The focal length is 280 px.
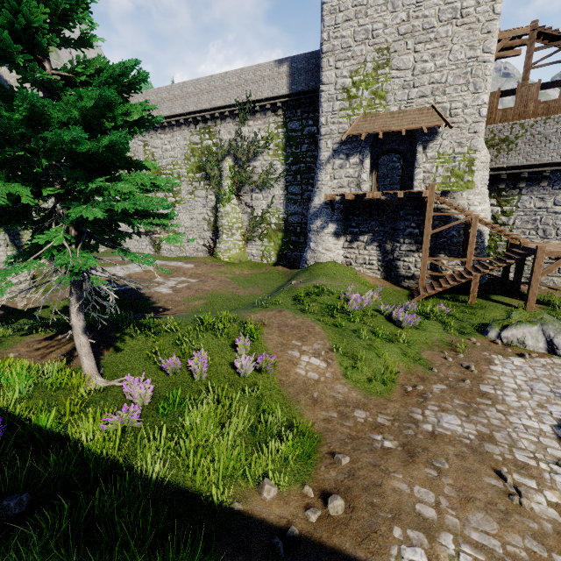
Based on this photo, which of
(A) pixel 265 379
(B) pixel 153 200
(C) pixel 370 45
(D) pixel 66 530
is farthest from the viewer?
(C) pixel 370 45

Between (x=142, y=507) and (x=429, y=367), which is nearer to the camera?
(x=142, y=507)

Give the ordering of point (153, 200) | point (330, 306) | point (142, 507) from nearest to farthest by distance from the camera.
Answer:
point (142, 507) → point (153, 200) → point (330, 306)

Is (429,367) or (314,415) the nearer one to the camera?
(314,415)

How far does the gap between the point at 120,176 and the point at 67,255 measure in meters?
2.57

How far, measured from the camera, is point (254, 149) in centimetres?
2431

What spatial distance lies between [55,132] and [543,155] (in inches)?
911

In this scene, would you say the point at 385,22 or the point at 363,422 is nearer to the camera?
the point at 363,422

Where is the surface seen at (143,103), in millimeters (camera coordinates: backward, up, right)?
(-6586, 4147, -3221)

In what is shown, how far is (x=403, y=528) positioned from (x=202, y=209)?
91.7 ft

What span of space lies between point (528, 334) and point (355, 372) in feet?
25.3

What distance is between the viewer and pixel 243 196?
2614cm

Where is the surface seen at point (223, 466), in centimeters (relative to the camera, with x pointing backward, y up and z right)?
(-458, -304, -92)

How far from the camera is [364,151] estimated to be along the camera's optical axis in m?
18.8

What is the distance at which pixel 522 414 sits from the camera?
735cm

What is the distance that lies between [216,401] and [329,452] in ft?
9.53

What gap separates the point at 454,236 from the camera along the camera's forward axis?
17531mm

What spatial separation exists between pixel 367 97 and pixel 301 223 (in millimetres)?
10114

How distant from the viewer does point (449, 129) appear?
16781 mm

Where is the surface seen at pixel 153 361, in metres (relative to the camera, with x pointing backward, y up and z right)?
(-8.81, -2.55, -3.98)

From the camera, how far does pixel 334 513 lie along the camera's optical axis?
14.6ft

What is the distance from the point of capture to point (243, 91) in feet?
77.2

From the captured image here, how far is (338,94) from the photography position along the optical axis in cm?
1861
